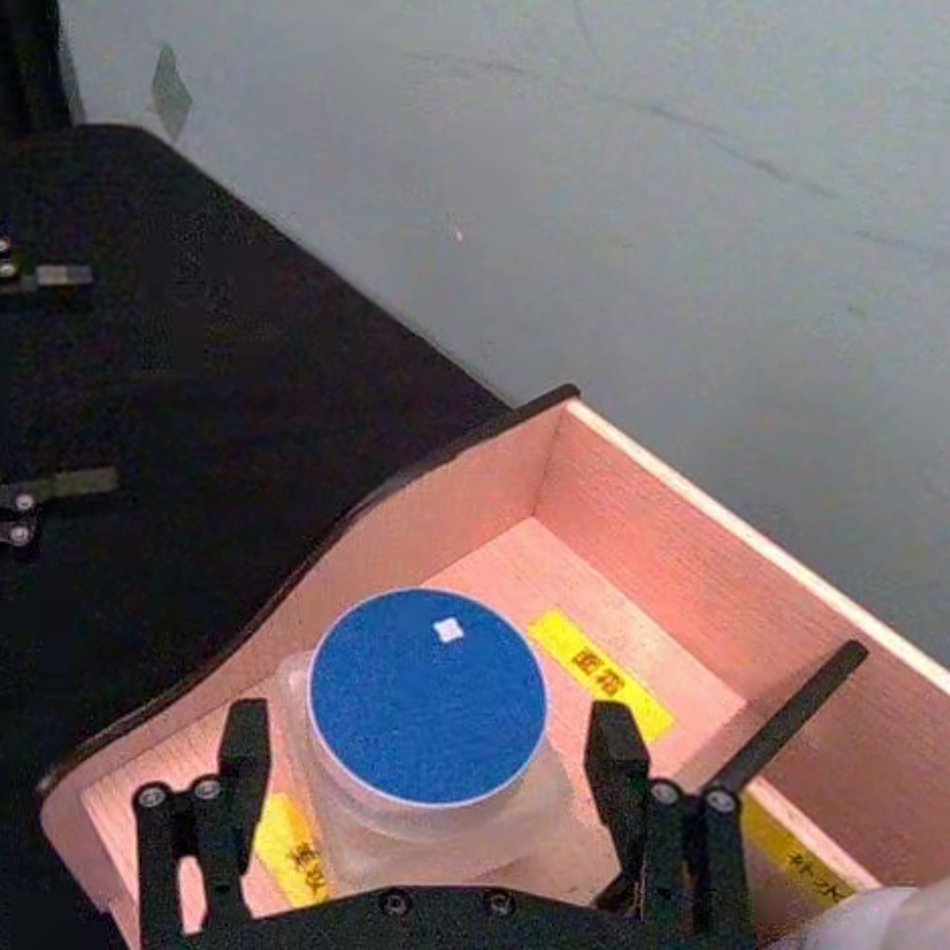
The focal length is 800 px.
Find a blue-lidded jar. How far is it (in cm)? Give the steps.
Location: (427, 694)
Opposite edges: (323, 639), (530, 754)
Size in pixels = √((530 − 323)² + (754 − 639)²) = 237 px
Real size ≈ 4.9 cm
Distance from the camera = focal length × real size ÷ size in pixels = 800 × 4.9 ÷ 237 = 16.5 cm
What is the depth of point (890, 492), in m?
0.310
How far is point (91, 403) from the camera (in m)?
0.441
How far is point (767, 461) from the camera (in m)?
0.348
